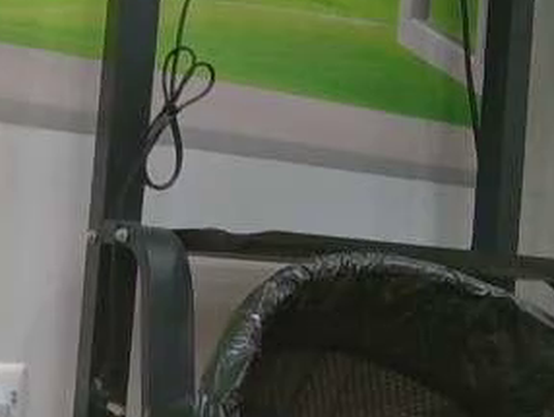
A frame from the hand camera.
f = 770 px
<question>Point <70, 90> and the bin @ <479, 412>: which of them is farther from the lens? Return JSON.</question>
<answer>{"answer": "point <70, 90>"}</answer>
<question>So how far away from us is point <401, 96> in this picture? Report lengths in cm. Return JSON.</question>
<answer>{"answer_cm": 107.6}</answer>
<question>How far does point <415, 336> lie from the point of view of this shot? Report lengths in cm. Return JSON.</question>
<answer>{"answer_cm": 29.3}</answer>
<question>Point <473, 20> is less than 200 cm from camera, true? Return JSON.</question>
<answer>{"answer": true}</answer>
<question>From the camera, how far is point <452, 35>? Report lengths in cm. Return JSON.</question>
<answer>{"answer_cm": 112.5}</answer>
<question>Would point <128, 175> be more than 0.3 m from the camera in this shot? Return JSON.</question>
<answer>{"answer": true}</answer>
